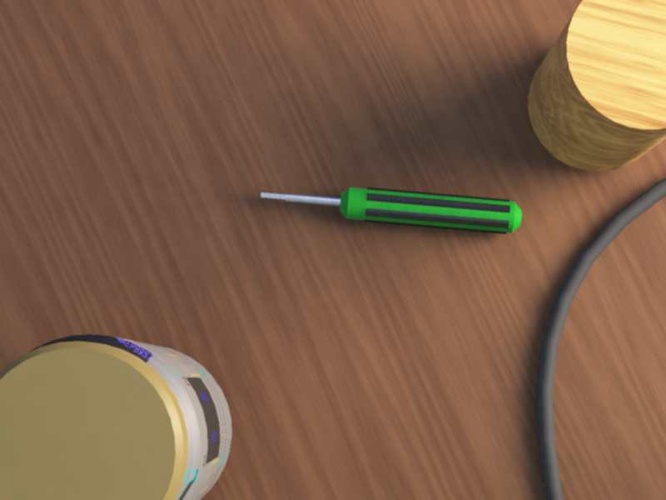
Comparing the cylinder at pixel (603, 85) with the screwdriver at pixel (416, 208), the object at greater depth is the screwdriver.
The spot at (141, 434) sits 0.333 meters from the camera.
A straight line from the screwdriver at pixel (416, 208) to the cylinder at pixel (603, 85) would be 0.095 meters long.
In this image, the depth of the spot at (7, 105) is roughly 0.482 meters.
